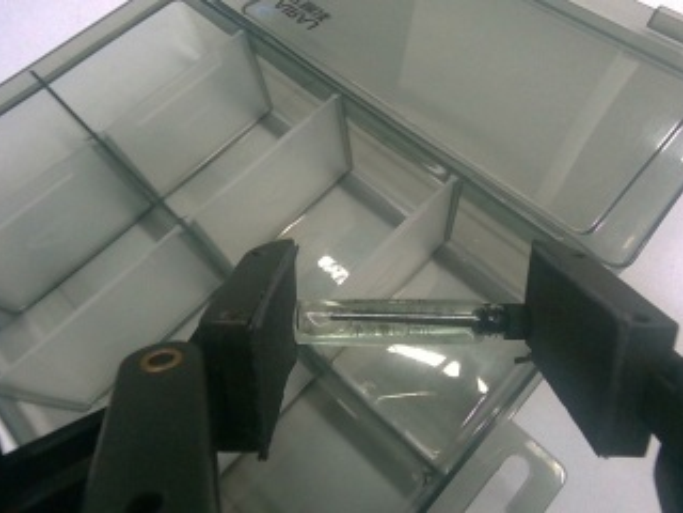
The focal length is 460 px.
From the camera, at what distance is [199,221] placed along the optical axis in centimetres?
13.9

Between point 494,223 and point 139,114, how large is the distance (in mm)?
131

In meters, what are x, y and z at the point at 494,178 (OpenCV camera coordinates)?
(0.060, -0.030, 0.177)

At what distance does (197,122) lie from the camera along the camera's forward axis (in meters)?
0.180

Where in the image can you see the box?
(182, 214)

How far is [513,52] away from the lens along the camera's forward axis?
20.3 cm

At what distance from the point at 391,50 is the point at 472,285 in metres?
0.118

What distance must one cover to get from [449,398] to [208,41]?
7.51 inches

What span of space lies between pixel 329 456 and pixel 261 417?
0.253 feet

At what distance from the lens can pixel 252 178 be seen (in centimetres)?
14.4

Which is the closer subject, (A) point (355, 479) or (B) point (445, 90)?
(A) point (355, 479)

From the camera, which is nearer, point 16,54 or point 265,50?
point 265,50

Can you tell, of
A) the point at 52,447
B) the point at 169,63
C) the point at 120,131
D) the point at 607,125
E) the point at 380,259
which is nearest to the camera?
the point at 52,447

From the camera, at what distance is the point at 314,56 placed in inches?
8.43

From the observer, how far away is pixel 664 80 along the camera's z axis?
0.615ft

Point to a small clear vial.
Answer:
(402,321)

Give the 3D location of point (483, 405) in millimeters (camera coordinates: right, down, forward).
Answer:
(44, 46, 141)

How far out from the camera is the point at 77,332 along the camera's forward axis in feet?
0.431

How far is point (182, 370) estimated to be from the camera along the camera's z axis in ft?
0.218

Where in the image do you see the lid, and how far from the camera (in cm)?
(515, 110), 19.0 cm
